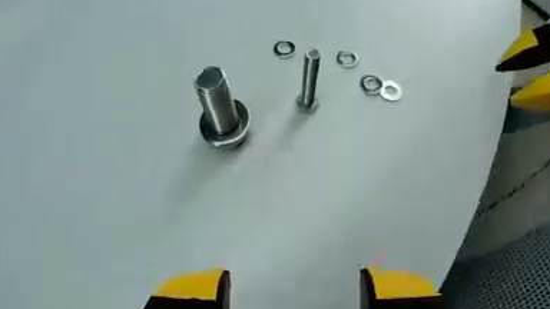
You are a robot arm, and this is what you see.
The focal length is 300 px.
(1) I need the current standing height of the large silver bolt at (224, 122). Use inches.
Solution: ~2.6 inches
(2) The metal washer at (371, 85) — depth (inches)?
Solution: ~9.8 inches
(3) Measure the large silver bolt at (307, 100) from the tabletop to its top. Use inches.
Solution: ~2.4 inches
